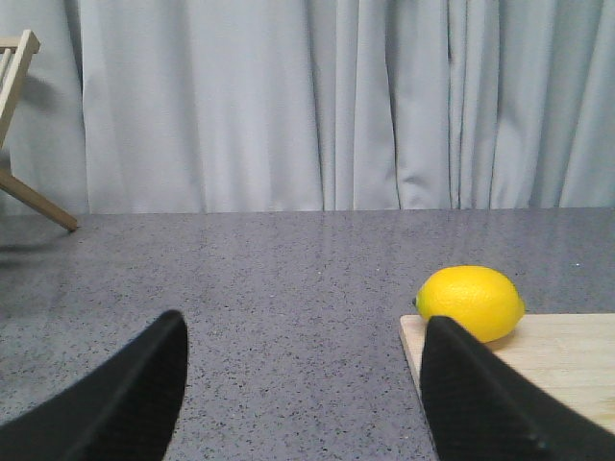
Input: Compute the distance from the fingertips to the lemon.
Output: Something like 31.4 cm.
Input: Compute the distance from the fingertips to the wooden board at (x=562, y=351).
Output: Something like 38.0 cm.
